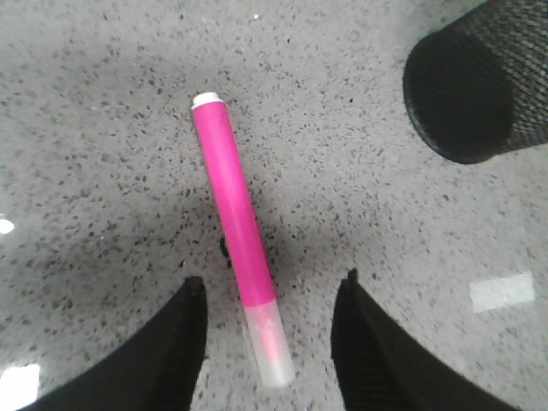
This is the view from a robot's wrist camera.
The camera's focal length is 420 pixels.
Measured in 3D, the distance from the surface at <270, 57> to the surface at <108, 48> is 8 cm.
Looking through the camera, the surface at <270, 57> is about 22 cm away.
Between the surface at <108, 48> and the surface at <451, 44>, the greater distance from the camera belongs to the surface at <451, 44>.
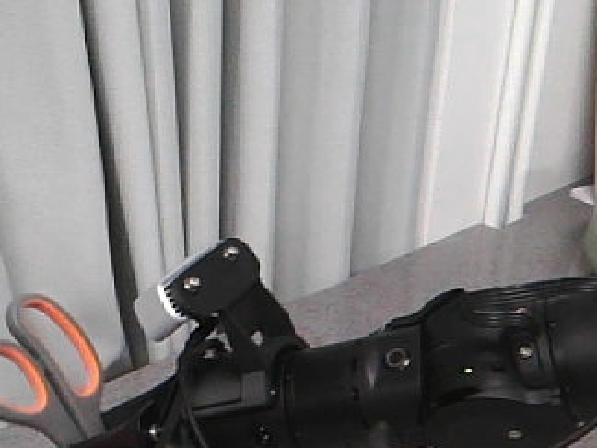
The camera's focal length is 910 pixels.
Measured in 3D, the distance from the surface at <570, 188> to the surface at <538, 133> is 13 cm.
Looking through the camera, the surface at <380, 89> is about 93 cm away.
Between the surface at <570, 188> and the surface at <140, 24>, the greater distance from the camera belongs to the surface at <570, 188>.
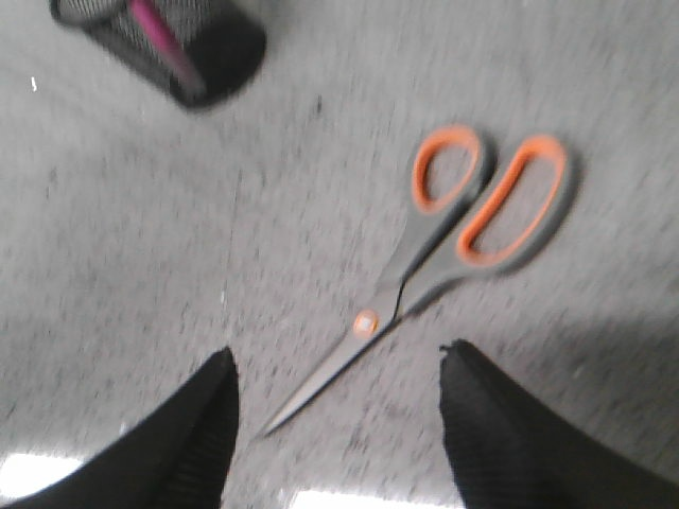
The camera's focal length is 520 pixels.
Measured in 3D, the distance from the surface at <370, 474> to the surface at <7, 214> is 36 cm.
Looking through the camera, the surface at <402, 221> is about 26 cm away.
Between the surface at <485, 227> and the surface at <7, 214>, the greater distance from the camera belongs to the surface at <7, 214>.
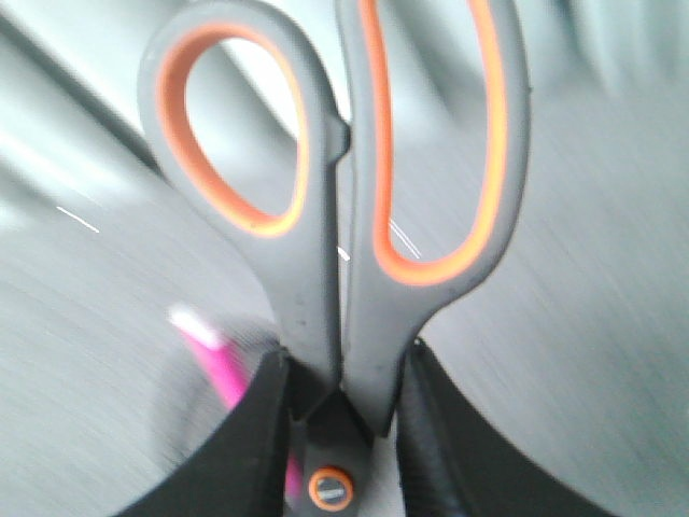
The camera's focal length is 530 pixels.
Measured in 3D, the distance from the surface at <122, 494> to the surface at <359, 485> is 32 cm.
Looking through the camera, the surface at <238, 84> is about 44 cm away.
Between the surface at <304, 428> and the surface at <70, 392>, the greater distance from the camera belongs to the surface at <70, 392>.
